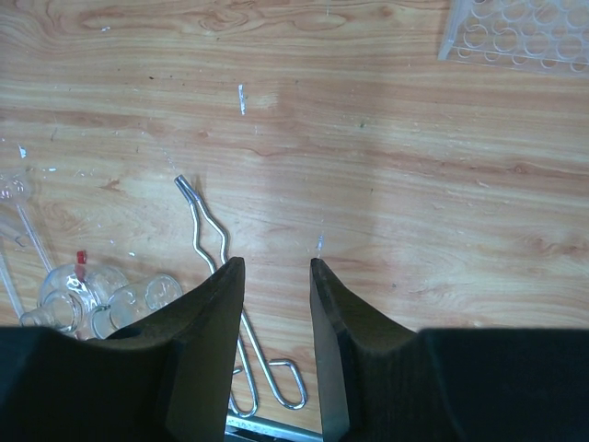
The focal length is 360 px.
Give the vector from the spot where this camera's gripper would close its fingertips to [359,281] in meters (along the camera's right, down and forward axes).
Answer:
(0.064, 0.034, 0.157)

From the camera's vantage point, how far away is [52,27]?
35.4cm

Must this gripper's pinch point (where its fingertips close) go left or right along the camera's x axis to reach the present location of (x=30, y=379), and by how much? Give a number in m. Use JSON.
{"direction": "left", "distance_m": 0.018}

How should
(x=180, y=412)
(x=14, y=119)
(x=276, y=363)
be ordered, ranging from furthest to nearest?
(x=14, y=119)
(x=276, y=363)
(x=180, y=412)

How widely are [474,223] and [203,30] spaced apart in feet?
0.93

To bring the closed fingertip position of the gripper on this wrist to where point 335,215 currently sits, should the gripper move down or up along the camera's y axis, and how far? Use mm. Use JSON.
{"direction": "up", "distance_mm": 23}

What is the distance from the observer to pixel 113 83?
0.34 meters

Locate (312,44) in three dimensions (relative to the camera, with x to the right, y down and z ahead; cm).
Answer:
(1.7, -14.5, 29.6)

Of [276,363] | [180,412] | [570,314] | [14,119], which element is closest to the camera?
[180,412]

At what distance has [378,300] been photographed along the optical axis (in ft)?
1.00

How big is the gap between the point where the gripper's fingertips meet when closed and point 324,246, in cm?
16.5

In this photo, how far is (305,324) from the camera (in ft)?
1.06

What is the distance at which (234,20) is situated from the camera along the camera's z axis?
310 mm

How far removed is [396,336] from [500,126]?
259 mm

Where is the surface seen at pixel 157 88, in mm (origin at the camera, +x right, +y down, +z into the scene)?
(-126, -122, 333)

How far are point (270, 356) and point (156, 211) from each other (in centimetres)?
17.6

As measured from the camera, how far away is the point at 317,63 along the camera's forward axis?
0.30 m

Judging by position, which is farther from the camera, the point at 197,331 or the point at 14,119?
the point at 14,119

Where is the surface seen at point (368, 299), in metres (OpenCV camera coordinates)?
(0.066, 0.069, 0.306)

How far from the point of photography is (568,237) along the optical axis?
0.872ft

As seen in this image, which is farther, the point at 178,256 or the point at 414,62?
the point at 178,256

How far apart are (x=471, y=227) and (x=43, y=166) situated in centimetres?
41.9

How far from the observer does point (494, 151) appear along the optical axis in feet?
0.89

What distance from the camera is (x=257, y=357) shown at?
0.34m

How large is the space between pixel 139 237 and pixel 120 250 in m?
0.03

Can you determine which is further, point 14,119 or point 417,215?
point 14,119

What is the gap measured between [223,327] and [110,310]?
221mm
